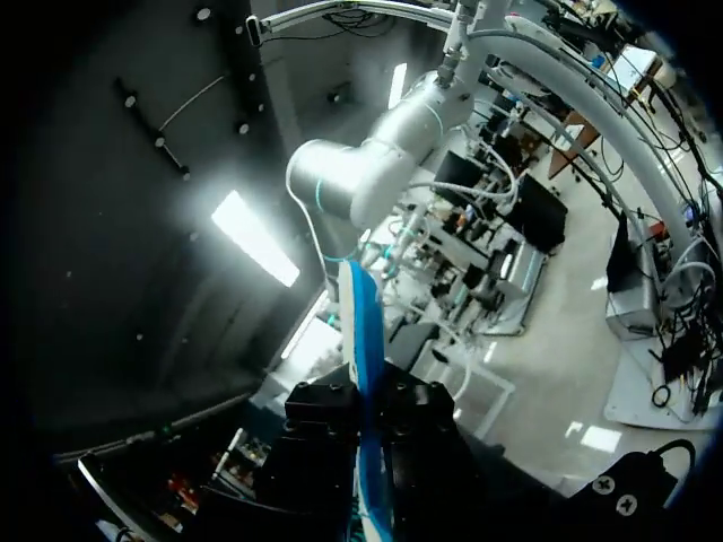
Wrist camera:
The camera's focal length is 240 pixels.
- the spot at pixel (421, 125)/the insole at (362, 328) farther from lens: the spot at pixel (421, 125)
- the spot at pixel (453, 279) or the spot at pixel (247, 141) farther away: the spot at pixel (453, 279)
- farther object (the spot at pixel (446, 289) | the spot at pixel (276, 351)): the spot at pixel (276, 351)
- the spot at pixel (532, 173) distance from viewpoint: 2.78 metres
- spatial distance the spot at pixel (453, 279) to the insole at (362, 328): 3.57 metres
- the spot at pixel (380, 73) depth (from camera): 2.98 metres
